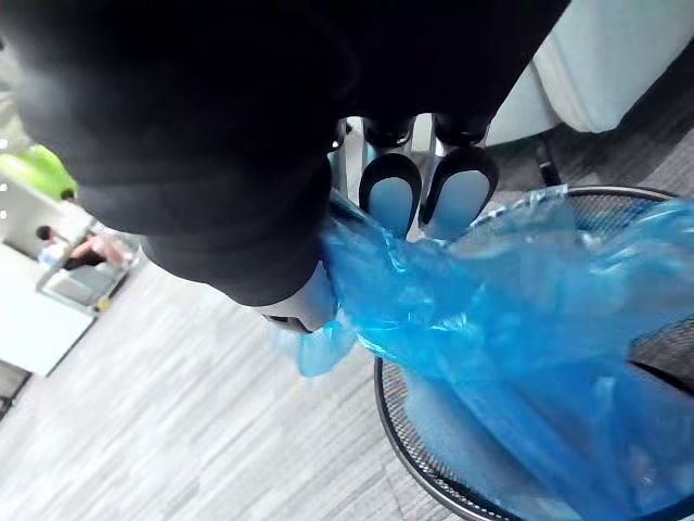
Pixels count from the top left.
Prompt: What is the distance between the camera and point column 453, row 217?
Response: Point column 453, row 217 is at a depth of 10.3 cm.

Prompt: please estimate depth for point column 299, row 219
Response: Point column 299, row 219 is at a depth of 6.8 cm.

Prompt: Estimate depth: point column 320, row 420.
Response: From the lens, point column 320, row 420 is about 65.2 cm away.

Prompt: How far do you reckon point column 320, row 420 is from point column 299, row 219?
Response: Taking depth into account, point column 320, row 420 and point column 299, row 219 are 66.0 cm apart.

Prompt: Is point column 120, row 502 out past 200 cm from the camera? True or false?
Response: false

